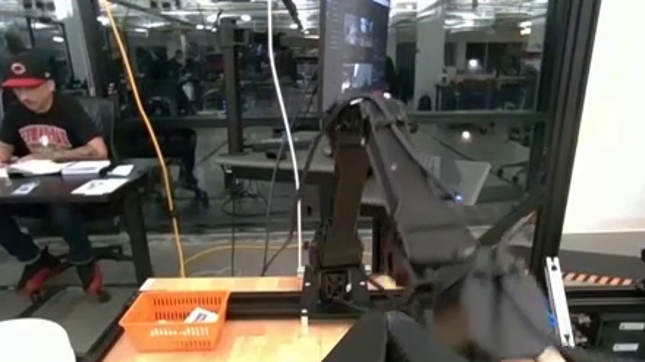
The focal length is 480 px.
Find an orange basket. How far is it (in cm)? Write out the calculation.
Position in the image: (153, 324)
Edge pixels: (120, 322), (224, 320)
Size in pixels = sqrt((224 - 120)^2 + (322 - 320)^2) = 104 px
Real size: about 15.9 cm
Distance from the camera = focal length * real size / size in pixels = 480 * 15.9 / 104 = 73.4 cm
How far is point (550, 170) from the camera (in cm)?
72.4
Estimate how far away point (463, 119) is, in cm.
343.2
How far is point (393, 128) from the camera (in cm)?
49.8
